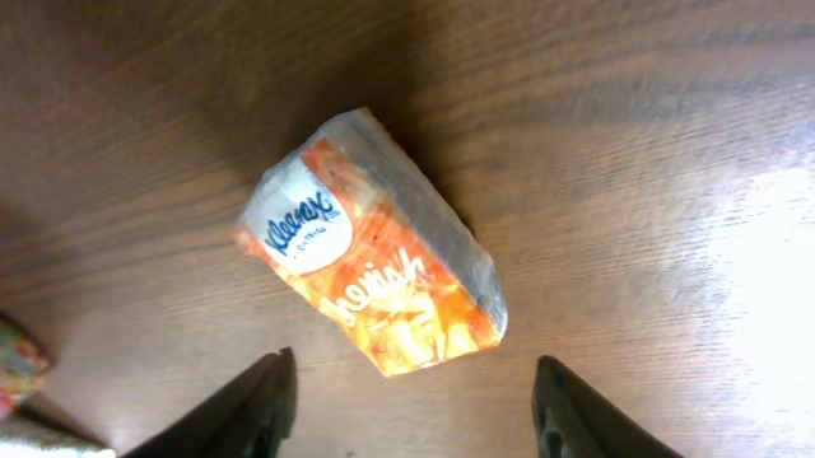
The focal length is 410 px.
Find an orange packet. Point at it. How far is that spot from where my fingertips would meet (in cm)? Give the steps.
Where the fingertips would meet: at (402, 379), depth ≈ 9.5 cm
Orange packet: at (352, 228), depth ≈ 10.5 cm
Ahead = object depth - fingertip depth = 10.5 - 9.5 = 1.0 cm
Right of the fingertips ≈ -1.3 cm
Down from the fingertips ≈ -3.5 cm
Straight-line distance = √(ahead² + right² + down²) = √(1.0² + (-1.3)² + (-3.5)²) = 3.9 cm
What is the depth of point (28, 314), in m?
0.242
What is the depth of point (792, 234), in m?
0.108
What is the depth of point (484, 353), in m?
0.161
